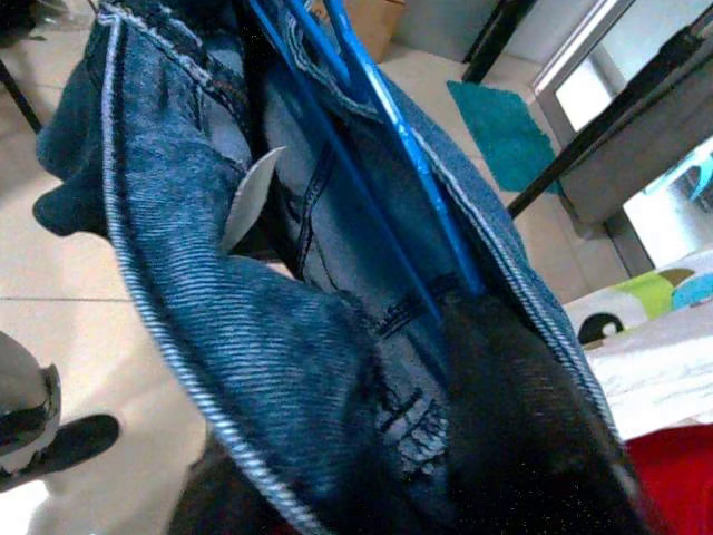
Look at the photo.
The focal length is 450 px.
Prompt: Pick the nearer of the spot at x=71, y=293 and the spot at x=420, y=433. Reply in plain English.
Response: Going with the spot at x=420, y=433.

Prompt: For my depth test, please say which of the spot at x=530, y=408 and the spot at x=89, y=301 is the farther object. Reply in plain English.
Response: I think the spot at x=89, y=301.

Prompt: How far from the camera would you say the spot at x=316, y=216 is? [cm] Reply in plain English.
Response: The camera is 17.0 cm from the spot at x=316, y=216.

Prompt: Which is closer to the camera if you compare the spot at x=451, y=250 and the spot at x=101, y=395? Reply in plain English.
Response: The spot at x=451, y=250 is closest.

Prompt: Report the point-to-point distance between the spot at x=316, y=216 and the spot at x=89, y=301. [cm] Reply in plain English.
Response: Around 81.0 cm.

